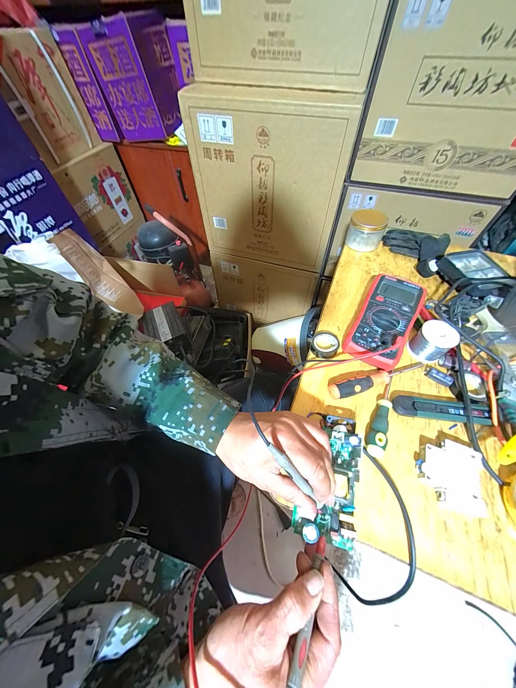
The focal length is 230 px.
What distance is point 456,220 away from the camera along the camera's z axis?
1.985ft

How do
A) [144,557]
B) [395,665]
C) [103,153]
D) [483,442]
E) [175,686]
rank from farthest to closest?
[103,153] > [395,665] > [483,442] > [144,557] > [175,686]

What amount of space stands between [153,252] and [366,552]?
128.7 centimetres

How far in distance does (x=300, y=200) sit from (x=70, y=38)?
87.6cm

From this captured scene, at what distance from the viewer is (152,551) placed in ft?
0.878

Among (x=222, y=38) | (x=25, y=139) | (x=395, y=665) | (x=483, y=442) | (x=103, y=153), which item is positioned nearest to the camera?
(x=483, y=442)

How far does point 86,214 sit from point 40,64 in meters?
0.389

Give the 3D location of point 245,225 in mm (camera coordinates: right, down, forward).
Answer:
(-35, -343, 671)

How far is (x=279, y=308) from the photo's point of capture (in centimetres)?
91.2

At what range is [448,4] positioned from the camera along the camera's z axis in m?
0.394

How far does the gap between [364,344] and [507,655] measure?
85.4cm

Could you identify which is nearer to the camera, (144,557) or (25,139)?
(144,557)

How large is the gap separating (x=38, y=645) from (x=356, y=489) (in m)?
0.313

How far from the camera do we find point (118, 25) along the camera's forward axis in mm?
637

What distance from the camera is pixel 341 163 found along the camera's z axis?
1.623ft

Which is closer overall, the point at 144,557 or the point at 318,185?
the point at 144,557

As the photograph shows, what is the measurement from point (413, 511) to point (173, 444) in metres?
0.378

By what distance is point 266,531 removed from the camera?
699 millimetres

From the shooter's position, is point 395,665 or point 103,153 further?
point 103,153

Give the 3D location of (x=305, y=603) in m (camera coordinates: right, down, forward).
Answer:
(0.041, 0.225, 0.202)

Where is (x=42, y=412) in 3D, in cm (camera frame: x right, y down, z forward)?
(-20.5, 6.5, 22.2)

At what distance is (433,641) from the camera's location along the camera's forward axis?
56.6cm

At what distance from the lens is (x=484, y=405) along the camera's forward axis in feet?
1.119
